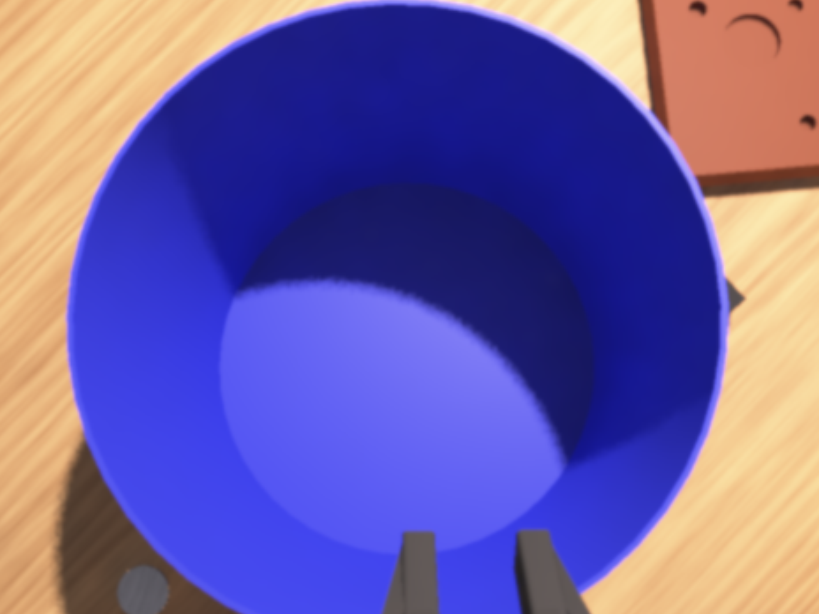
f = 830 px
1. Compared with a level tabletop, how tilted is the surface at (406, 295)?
around 0 deg
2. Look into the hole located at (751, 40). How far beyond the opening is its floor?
around 3 mm
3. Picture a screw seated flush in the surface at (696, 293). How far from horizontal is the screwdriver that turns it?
around 2 deg
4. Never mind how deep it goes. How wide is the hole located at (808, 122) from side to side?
around 7 mm
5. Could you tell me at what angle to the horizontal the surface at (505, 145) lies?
around 84 deg
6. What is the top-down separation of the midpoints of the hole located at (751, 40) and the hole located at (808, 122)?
around 44 mm
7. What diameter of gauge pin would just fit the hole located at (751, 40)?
around 25 mm
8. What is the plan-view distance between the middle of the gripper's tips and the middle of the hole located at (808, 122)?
around 222 mm
